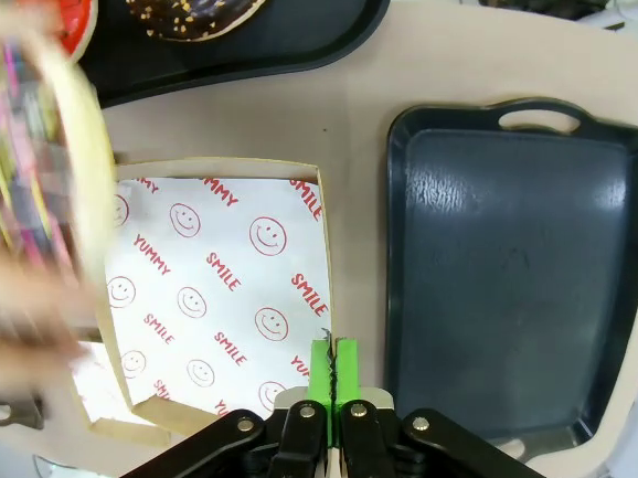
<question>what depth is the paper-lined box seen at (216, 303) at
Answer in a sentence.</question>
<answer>Its depth is about 0.176 m.</answer>
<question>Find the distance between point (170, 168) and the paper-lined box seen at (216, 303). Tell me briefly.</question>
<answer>roughly 0.063 m</answer>
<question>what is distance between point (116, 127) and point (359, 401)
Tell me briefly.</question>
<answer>0.362 m</answer>
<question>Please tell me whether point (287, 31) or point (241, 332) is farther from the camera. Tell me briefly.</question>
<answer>point (287, 31)</answer>
